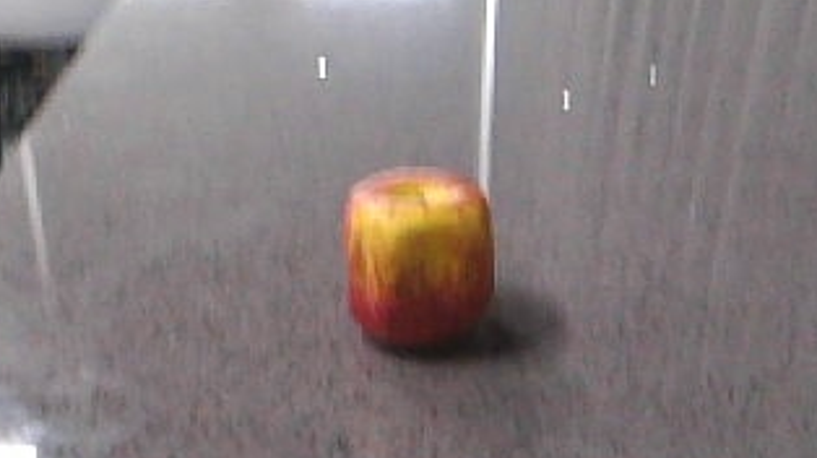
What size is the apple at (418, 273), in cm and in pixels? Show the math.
Actual size ≈ 7.7 cm
Endpoints: (418, 167), (418, 347)
Apparent size = 347 − 167 = 180 px
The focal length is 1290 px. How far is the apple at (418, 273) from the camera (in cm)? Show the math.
Distance = focal length × actual size / apparent size = 1290 × 7.7 / 180 = 55.2 cm
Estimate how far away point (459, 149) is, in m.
0.741
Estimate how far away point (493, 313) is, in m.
0.576
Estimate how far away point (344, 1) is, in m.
1.033
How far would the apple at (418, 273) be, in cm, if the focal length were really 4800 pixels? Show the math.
Distance = focal length × actual size / apparent size = 4800 × 7.7 / 180 = 205.3 cm
